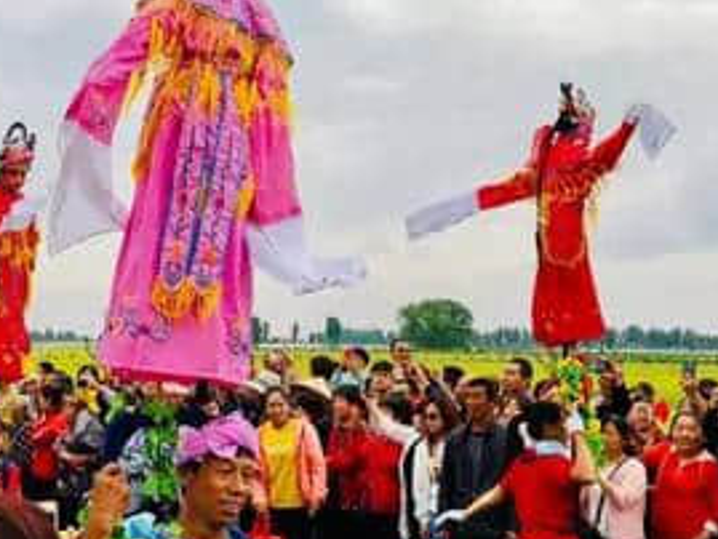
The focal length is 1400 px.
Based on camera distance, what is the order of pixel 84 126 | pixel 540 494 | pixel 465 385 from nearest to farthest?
pixel 84 126, pixel 540 494, pixel 465 385

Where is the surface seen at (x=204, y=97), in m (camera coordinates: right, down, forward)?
(-0.56, -0.62, 4.99)

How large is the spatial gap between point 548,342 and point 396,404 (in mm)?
1508

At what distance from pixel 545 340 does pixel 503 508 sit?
158 cm

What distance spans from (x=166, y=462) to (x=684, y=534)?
16.9 ft

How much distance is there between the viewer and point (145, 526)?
3.94 metres

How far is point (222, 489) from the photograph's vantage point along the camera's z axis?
3920mm

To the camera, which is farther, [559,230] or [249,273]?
[559,230]

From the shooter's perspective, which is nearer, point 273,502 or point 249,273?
point 249,273

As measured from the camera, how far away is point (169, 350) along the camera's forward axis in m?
4.72

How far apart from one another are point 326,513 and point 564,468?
3.24 m

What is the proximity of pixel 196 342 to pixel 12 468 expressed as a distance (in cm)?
454

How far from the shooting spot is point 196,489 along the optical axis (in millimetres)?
3957

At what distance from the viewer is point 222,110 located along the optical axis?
16.5 feet

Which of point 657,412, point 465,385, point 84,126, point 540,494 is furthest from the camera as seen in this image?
point 657,412

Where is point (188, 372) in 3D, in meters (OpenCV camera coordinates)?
(-0.58, 0.35, 4.71)

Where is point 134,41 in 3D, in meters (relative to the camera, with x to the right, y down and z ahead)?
(-0.80, -0.81, 4.89)

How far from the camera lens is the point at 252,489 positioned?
4.07 metres

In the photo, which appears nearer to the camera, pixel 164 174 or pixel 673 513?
pixel 164 174

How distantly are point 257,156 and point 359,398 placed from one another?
5.72 metres

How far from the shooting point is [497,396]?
414 inches

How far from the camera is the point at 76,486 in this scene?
982 centimetres

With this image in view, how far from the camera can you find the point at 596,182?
32.2 feet
